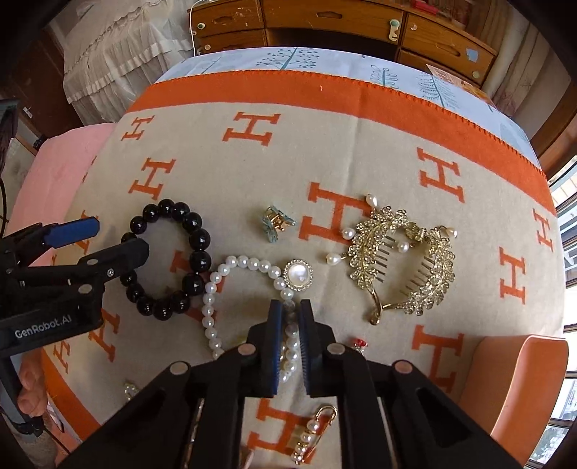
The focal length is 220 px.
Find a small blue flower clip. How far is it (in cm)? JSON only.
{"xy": [276, 223], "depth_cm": 13.4}
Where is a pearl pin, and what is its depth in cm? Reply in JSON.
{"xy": [312, 438], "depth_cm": 10.2}
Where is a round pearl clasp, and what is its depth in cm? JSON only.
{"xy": [298, 275], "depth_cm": 13.3}
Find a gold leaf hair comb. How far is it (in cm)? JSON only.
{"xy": [404, 260], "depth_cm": 13.0}
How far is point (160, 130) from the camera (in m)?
0.195
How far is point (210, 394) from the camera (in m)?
0.053
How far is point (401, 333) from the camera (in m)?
0.118
